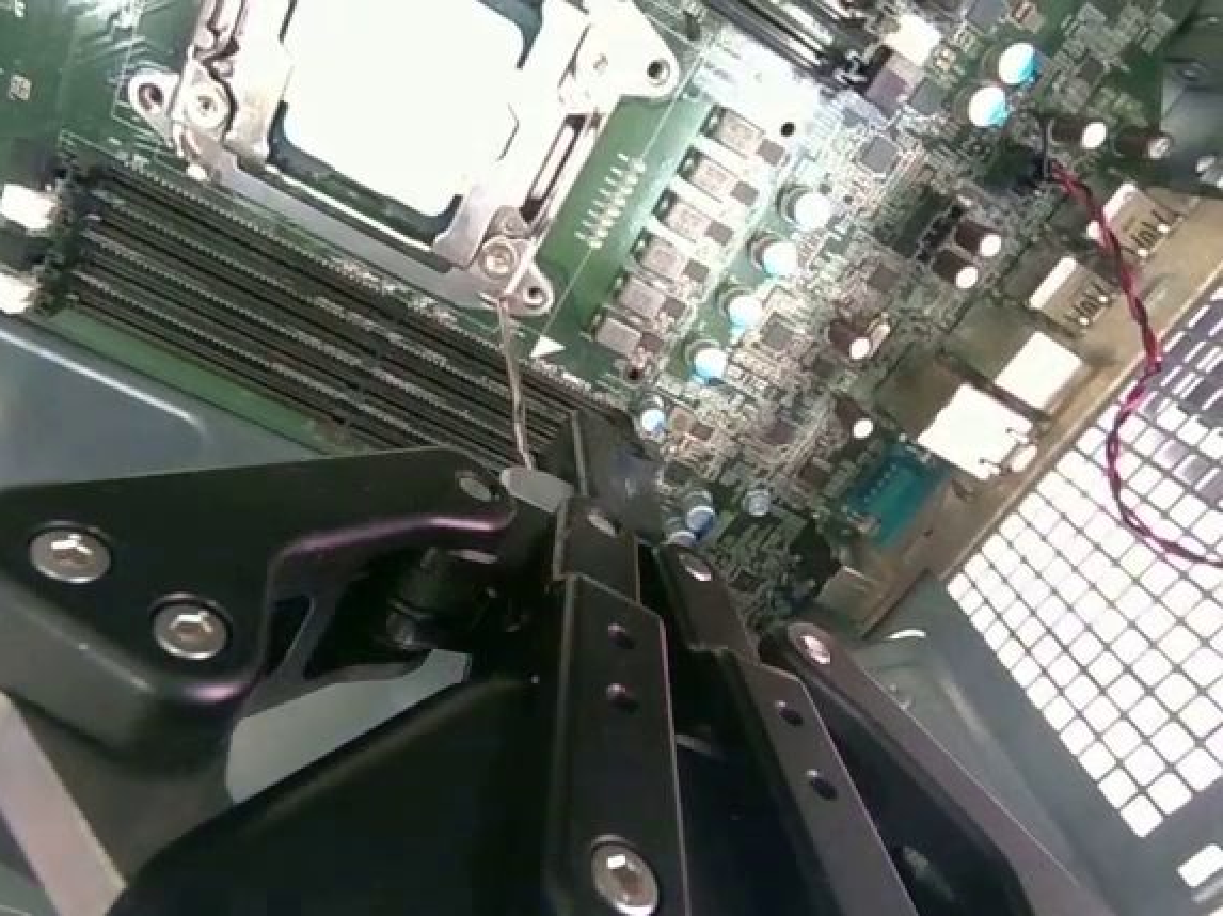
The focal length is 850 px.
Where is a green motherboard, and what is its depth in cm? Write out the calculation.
Position in the image: (784, 218)
Opposite edges: (1, 308), (1104, 308)
Apparent span = 1104 - 1 = 1103 px
True span ≈ 25.3 cm
Distance from the camera = focal length * true span / apparent span = 850 * 25.3 / 1103 = 19.5 cm
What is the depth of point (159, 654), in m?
0.066
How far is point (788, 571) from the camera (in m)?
0.250
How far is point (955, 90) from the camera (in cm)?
18.7
